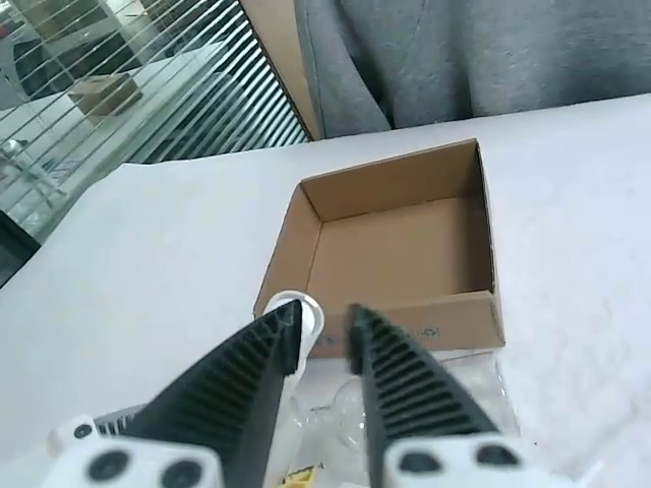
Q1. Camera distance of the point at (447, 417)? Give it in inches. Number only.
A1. 3.4

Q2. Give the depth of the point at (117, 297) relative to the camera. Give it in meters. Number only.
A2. 0.521

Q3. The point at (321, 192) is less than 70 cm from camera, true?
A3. yes

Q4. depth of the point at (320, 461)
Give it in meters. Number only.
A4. 0.290

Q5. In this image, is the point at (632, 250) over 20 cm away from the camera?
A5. yes

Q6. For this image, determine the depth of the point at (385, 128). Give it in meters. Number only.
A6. 0.592

